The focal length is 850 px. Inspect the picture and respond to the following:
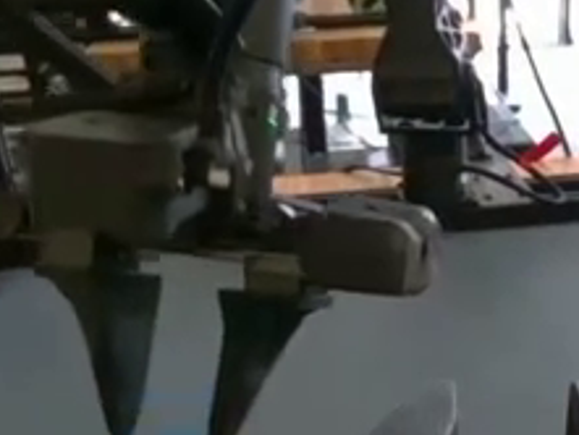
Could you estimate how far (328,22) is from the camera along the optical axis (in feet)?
5.359

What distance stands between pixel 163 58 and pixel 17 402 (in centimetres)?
29.7

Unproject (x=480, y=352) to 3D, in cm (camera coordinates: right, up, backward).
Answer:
(12.2, -8.6, -53.4)

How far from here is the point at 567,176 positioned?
2.443 feet

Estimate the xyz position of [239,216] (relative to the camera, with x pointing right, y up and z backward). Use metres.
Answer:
(-0.017, 0.000, -0.326)

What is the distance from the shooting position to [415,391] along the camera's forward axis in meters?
0.499

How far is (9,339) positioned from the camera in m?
0.623

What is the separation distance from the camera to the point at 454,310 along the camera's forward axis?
1.937 ft

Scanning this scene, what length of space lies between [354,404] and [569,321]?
166 mm

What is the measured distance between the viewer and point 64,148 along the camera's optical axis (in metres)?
0.289

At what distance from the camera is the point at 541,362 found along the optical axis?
1.675 ft

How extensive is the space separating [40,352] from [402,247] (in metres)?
0.360

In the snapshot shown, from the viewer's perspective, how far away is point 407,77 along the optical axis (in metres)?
0.663

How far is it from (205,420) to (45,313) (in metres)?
0.204

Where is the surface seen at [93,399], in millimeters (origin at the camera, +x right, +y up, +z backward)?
(-114, -109, -534)

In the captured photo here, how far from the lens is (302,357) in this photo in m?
0.556

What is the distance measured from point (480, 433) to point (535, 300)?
16.8cm

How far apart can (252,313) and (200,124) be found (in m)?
0.071
